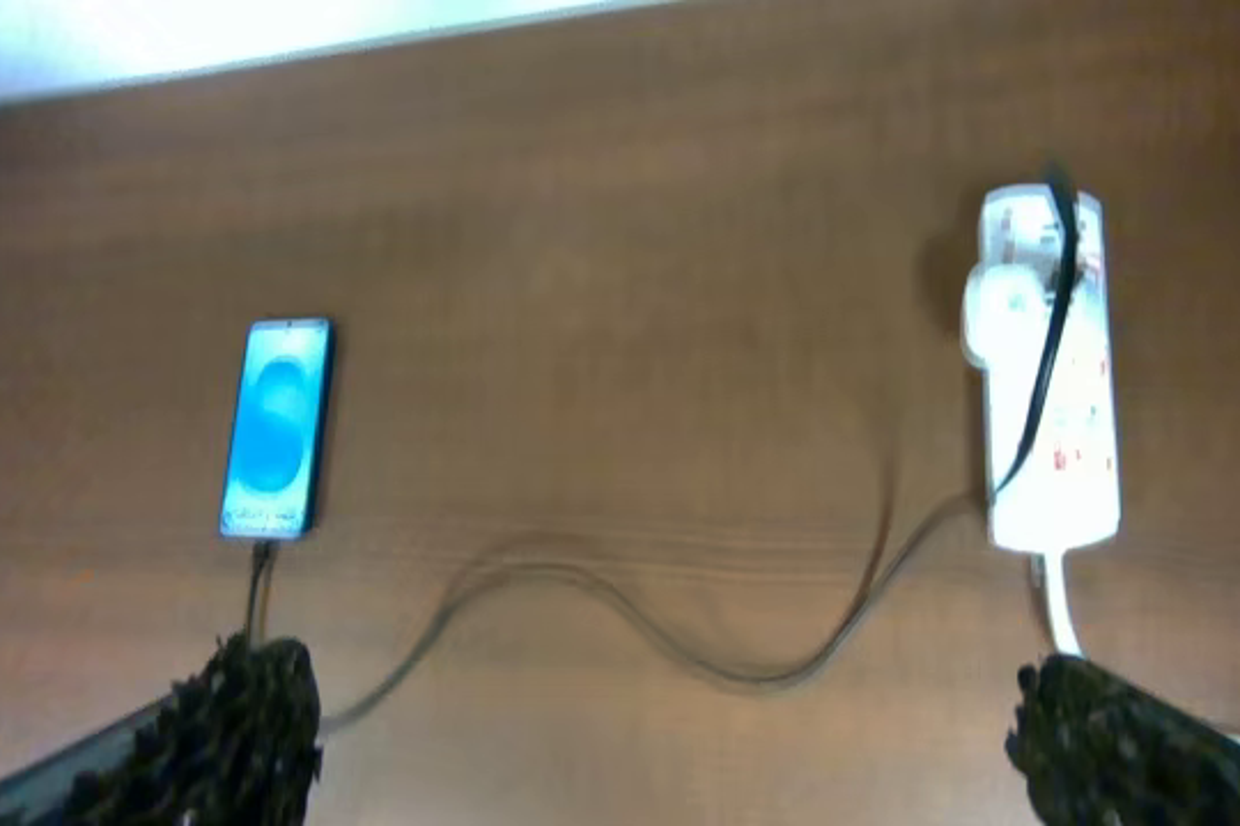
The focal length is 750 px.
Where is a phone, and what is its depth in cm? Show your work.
Position in the image: (290, 343)
Opposite edges: (263, 538), (291, 319)
Span in the image = √((291 − 263)² + (538 − 319)²) = 221 px
Actual span ≈ 16.3 cm
Depth = focal length × actual span / span in the image = 750 × 16.3 / 221 = 55.3 cm
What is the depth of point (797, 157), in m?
0.511
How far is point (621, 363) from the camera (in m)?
0.508
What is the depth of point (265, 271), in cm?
59.0
